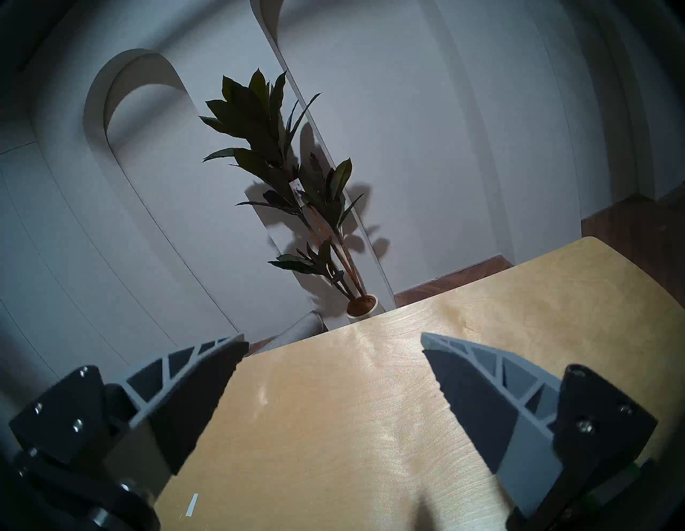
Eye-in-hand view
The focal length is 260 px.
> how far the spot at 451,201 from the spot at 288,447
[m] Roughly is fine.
1.6 metres
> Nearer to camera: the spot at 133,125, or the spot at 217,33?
The spot at 217,33
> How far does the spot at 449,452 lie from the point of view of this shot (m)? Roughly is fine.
0.3 metres
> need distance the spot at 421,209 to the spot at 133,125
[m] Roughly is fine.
1.9 metres
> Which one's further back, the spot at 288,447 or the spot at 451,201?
The spot at 451,201
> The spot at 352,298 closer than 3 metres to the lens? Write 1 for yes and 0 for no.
1
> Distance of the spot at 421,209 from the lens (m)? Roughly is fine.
1.6 metres
